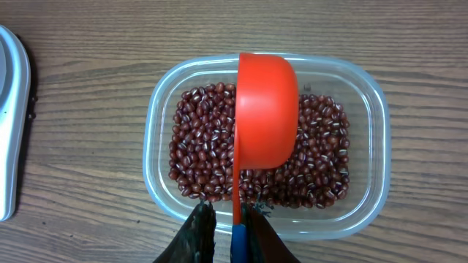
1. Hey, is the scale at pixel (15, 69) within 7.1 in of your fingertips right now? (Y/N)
N.
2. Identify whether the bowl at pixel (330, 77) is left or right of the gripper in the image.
right
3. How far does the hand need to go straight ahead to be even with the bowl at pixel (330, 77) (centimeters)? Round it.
9
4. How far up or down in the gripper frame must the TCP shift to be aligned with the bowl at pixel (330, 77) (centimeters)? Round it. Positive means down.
-4
